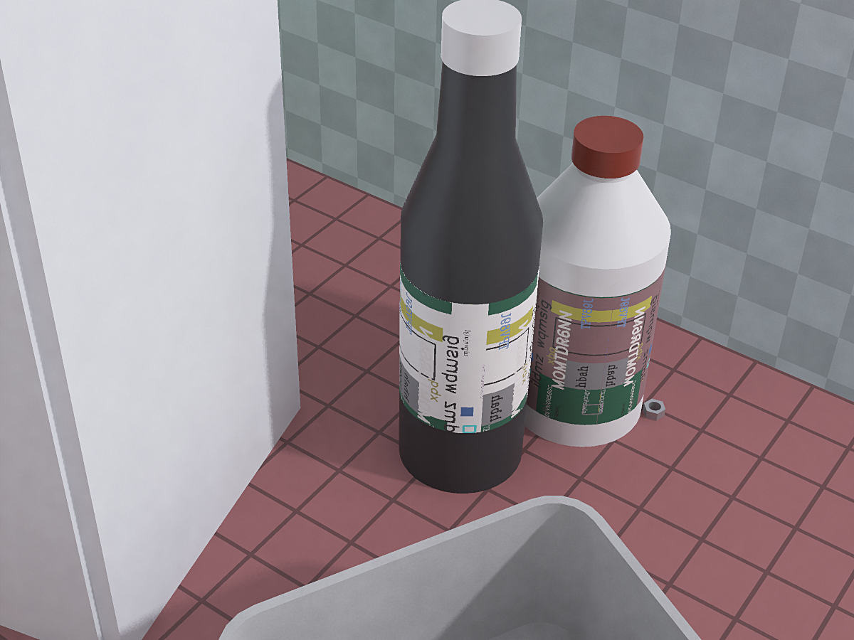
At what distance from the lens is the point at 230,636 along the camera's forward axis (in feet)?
1.564

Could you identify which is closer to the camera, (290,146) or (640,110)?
(640,110)

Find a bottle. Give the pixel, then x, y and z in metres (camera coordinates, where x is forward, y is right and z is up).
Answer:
(596, 289), at (0.597, 0.075, 0.013)

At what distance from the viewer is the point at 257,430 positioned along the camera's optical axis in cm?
63.1

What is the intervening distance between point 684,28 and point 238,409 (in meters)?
0.448

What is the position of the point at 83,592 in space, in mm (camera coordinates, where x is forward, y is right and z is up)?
(531, -135, -107)

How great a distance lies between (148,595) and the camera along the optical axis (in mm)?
564

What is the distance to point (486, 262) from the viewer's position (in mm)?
548

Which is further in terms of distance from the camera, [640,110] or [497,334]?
[640,110]

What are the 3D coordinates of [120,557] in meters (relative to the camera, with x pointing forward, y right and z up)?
(0.530, -0.120, -0.093)

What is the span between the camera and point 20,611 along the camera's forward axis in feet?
1.835

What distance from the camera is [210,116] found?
506mm

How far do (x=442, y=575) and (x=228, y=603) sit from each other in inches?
4.39

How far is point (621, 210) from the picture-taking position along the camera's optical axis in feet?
1.927

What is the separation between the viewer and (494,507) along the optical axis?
2.064 ft

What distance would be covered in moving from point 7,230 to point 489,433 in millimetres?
263

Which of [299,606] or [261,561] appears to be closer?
[299,606]

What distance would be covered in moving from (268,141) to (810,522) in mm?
302
